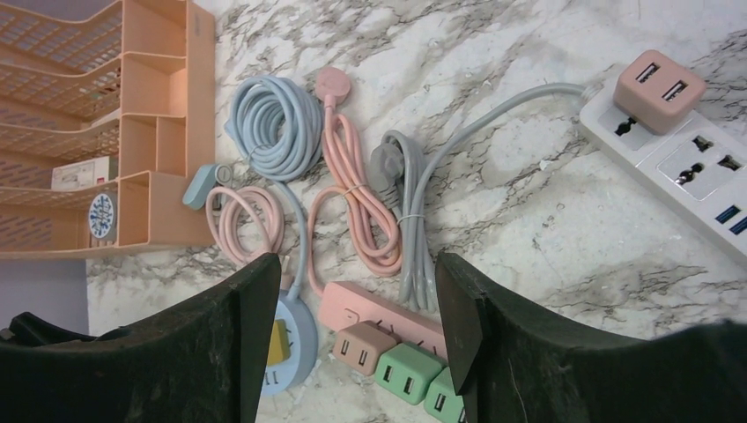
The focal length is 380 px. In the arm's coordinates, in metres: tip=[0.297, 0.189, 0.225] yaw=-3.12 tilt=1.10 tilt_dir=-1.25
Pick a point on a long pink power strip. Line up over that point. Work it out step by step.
Long pink power strip: pixel (351, 306)
Spot straight below the gripper: (487, 264)
Offset right in the image ≈ -0.122 m
Offset up in the image ≈ -0.037 m
Image right, in the arm's axes = (cos(yaw), sin(yaw)) = (cos(-3.12), sin(-3.12)) = (-1.000, -0.022)
Image up, in the arm's axes = (-sin(yaw), cos(yaw)) = (0.022, -1.000)
Move = offset right × image right + offset up × image up = -0.122 × (-1.000, -0.022) + (-0.037) × (0.022, -1.000) = (0.121, 0.040) m
Goal = tip + move = (0.297, 0.189) + (0.121, 0.040) = (0.418, 0.229) m
Distance to move = √(0.121² + 0.040²) = 0.127 m
Lined up to begin with (within 0.02 m)? 0.127 ≥ 0.02, so no
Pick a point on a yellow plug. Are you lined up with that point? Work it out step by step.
Yellow plug: pixel (278, 354)
Spot straight below the gripper: (487, 264)
Offset right in the image ≈ -0.197 m
Offset up in the image ≈ -0.086 m
Image right, in the arm's axes = (cos(yaw), sin(yaw)) = (cos(-3.12), sin(-3.12)) = (-1.000, -0.022)
Image up, in the arm's axes = (-sin(yaw), cos(yaw)) = (0.022, -1.000)
Move = offset right × image right + offset up × image up = -0.197 × (-1.000, -0.022) + (-0.086) × (0.022, -1.000) = (0.195, 0.090) m
Goal = tip + move = (0.297, 0.189) + (0.195, 0.090) = (0.492, 0.279) m
Distance to move = √(0.195² + 0.090²) = 0.215 m
Lined up (within 0.02 m)? 0.215 ≥ 0.02, so no
